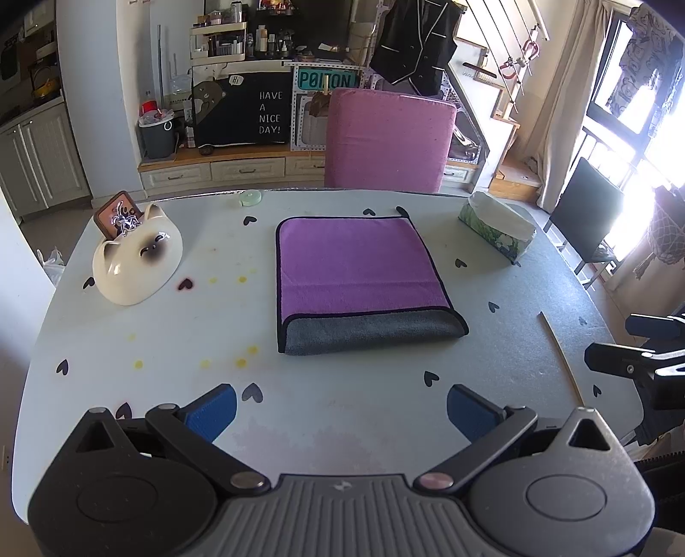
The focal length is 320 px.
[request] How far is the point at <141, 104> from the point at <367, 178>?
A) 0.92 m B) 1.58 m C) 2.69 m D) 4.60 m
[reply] B
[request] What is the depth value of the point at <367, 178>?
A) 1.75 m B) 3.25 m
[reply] A
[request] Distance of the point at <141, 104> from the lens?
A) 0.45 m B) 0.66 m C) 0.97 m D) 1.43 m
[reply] D
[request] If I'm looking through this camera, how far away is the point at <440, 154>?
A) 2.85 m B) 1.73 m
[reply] B
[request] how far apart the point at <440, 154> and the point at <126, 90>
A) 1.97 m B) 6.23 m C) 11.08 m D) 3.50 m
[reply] A
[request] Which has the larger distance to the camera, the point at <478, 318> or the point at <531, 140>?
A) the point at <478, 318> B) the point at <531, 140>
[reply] B
